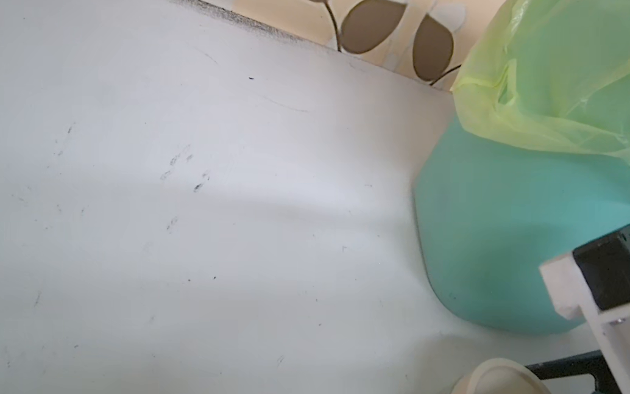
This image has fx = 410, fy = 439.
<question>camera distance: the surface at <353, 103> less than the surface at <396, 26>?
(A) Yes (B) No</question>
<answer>(A)</answer>
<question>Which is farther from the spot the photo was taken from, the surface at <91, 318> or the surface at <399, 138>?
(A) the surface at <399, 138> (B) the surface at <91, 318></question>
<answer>(A)</answer>
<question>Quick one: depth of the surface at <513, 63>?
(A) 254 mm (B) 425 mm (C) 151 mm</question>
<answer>(A)</answer>
